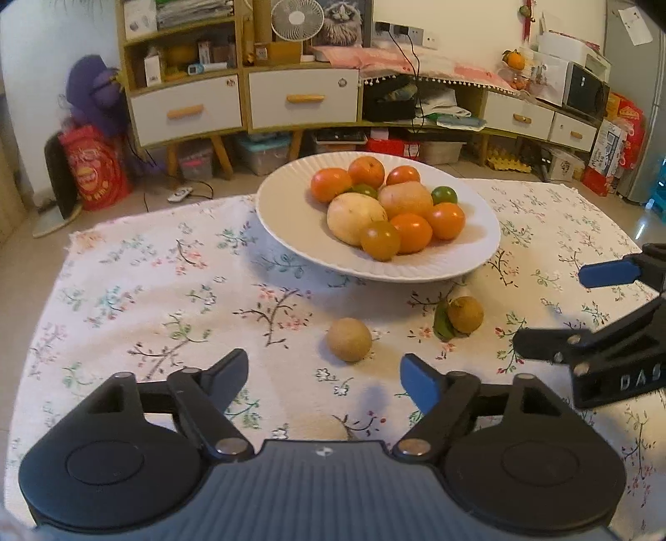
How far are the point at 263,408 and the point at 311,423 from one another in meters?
0.029

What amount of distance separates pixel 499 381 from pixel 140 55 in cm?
121.8

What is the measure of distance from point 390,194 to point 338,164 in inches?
3.57

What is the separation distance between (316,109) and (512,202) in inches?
31.43

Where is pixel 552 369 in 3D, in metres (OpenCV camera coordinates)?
(0.165, 0.061, 0.173)

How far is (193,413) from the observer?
0.237 feet

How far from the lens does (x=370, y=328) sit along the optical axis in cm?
21.0

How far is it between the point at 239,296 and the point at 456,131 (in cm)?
123.4

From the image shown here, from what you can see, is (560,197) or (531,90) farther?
(531,90)

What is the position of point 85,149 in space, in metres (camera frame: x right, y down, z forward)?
(-0.865, -0.492, 0.798)

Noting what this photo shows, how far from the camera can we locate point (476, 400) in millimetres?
84

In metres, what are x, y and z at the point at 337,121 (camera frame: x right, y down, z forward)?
(0.050, -0.565, 0.970)

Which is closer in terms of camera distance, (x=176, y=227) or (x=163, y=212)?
(x=176, y=227)

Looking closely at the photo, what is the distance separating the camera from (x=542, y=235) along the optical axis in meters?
0.293

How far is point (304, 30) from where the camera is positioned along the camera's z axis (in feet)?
2.633

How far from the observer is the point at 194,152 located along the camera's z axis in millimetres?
970

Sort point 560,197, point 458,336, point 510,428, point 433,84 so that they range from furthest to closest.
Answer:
point 433,84 > point 560,197 > point 458,336 > point 510,428

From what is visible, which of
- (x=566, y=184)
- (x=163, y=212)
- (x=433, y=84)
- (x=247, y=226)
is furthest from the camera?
(x=566, y=184)

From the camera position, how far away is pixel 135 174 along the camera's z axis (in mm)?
1073

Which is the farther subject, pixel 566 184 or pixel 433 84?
pixel 566 184

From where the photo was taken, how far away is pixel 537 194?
37.9 cm

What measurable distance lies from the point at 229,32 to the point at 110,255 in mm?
1003

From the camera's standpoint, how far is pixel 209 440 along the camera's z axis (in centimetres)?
6.2
